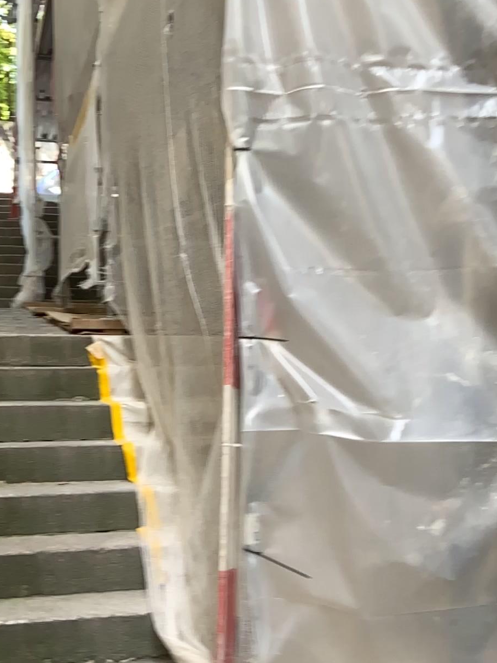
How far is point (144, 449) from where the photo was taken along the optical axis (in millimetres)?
3726

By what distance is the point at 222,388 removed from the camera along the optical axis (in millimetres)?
2560

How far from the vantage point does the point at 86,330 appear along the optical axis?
189 inches

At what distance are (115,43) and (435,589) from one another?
10.7 ft

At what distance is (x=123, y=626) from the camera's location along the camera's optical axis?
2840 mm

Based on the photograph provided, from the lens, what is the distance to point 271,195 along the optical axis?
250cm

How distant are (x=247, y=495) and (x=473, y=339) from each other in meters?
0.77

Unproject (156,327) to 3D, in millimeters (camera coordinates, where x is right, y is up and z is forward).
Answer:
(-374, 18, 3597)

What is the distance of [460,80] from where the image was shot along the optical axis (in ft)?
8.33

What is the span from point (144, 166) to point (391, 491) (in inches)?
79.1

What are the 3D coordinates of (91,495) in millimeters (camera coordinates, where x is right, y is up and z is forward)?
(-629, -654, 3479)

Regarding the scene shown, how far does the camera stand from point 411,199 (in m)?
2.52

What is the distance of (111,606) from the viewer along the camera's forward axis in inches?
114

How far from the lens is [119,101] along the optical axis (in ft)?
14.4

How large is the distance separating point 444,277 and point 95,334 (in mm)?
2625

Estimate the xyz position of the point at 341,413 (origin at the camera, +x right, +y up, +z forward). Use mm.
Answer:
(254, -223, 2397)

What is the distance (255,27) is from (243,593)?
159cm
